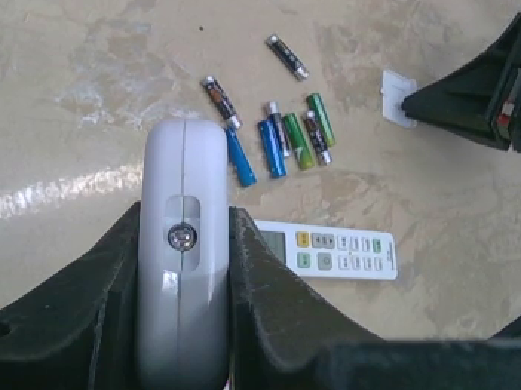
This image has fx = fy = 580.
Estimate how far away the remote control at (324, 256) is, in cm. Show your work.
Physical span ≈ 3.5 cm
Edges: (323, 277), (328, 226)
Apparent span = √((328 - 323)² + (277 - 226)²) = 51 px
Depth = focal length × physical span / apparent span = 580 × 3.5 / 51 = 39.8 cm
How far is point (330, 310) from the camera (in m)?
0.08
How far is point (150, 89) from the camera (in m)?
0.39
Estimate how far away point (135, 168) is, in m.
0.37
